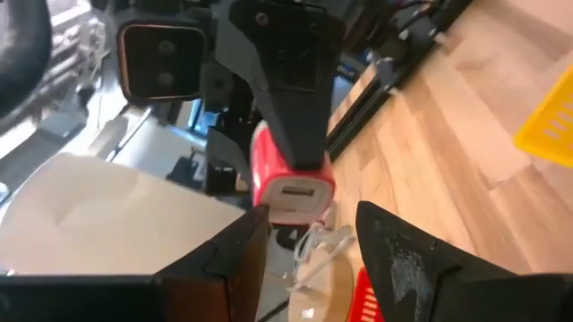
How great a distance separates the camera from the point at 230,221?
395 millimetres

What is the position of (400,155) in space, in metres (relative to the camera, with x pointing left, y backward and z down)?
(-0.169, -0.437, -0.013)

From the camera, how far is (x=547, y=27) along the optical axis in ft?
0.955

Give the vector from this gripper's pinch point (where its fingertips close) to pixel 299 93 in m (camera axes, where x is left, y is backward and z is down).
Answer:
(0.006, -0.007, -0.047)

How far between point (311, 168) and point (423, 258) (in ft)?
0.161

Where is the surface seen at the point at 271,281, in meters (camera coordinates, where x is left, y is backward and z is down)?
(0.025, -0.436, 0.177)

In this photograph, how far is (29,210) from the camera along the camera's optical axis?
0.984 ft

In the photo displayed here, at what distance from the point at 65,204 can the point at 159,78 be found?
24.8 centimetres

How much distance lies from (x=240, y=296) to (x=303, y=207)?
53mm

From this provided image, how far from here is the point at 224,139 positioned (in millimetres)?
163

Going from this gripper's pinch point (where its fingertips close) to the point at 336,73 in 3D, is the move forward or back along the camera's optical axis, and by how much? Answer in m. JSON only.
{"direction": "forward", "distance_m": 0.019}

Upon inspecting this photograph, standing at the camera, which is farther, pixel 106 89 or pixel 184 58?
pixel 106 89

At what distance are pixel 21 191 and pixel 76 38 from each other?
440.6 cm

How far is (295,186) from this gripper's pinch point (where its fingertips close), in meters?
0.014

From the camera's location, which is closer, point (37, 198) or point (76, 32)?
point (37, 198)

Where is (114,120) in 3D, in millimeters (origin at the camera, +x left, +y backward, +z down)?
(2486, -4104, -621)

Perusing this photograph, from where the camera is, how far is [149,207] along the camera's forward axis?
1.167 ft

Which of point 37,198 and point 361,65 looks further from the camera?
point 361,65

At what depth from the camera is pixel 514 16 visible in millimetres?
338

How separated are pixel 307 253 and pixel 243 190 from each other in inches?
13.04

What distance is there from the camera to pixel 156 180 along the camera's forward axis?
392 mm

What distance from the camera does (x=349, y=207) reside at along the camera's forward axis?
20.17 inches

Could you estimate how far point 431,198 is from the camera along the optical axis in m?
0.341

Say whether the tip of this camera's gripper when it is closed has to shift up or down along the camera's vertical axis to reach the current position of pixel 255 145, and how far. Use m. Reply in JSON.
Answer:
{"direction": "up", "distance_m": 0.027}

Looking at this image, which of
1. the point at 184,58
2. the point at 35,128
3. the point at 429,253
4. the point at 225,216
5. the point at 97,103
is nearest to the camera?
the point at 429,253

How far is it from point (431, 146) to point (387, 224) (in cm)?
33.8

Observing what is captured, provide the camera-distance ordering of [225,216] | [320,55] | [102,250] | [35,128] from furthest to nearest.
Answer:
[35,128] > [225,216] > [102,250] > [320,55]
